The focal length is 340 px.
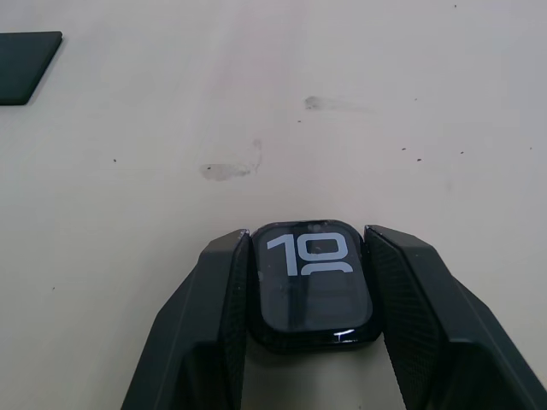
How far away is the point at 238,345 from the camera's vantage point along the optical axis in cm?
7.3

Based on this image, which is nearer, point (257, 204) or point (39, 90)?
point (257, 204)

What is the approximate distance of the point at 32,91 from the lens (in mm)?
157

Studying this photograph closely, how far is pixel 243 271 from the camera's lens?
0.09 metres

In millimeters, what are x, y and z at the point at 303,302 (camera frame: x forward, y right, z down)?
(85, 8, 25)

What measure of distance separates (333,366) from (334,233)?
0.04 m

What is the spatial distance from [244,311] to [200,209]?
4.7cm

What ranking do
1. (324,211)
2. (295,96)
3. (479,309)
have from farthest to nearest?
(295,96) > (324,211) > (479,309)

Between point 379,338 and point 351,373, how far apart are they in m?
0.01

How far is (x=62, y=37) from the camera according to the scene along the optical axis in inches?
7.32

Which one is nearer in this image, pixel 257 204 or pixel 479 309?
pixel 479 309

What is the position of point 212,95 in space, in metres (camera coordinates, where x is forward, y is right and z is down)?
(0.154, -0.028, -0.050)

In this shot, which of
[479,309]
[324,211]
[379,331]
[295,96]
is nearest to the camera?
[479,309]

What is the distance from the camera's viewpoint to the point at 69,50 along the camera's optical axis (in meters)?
0.18

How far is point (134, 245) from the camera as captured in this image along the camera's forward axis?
0.11 meters

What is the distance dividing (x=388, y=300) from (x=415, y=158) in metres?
0.07

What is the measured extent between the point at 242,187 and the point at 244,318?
0.05 meters

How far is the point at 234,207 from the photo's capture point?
12.0 cm

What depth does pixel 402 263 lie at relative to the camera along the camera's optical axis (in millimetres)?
73

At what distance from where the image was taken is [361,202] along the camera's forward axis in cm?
12.0

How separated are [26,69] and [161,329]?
16.6 cm

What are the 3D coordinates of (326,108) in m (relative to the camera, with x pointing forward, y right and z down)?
(0.148, 0.024, -0.042)

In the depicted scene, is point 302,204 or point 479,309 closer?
point 479,309
